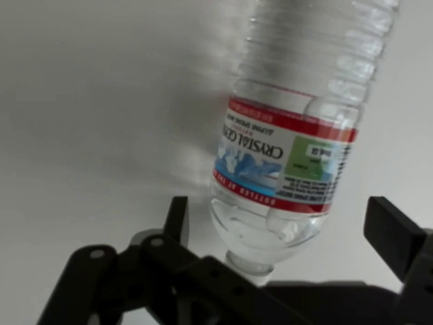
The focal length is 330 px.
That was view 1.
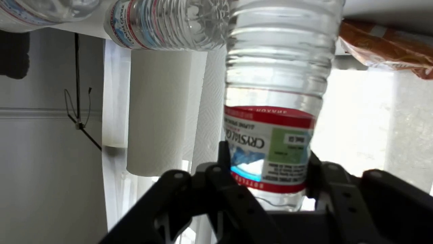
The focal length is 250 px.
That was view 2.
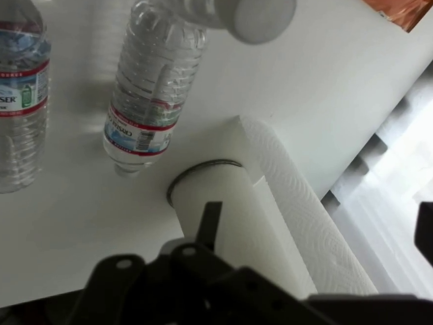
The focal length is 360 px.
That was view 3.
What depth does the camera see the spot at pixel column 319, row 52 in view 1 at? 13.5 centimetres.
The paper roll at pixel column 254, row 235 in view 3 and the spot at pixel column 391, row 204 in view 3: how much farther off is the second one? 18.2 centimetres.
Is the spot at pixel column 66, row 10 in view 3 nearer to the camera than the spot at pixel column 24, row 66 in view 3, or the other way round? The spot at pixel column 24, row 66 in view 3.
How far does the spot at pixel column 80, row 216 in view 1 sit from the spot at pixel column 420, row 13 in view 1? 23.7 centimetres.
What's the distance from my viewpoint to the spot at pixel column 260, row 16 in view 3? 12.8 centimetres.
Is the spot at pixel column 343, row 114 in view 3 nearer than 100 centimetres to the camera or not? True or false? True.
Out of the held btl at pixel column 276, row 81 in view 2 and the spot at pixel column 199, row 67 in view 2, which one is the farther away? The spot at pixel column 199, row 67 in view 2.
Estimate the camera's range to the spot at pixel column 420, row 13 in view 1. 20.2 centimetres.
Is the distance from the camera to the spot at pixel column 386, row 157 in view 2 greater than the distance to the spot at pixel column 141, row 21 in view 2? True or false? True.
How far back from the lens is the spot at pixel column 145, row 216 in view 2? 8.9 centimetres.
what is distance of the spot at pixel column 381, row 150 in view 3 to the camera 62.3 centimetres.
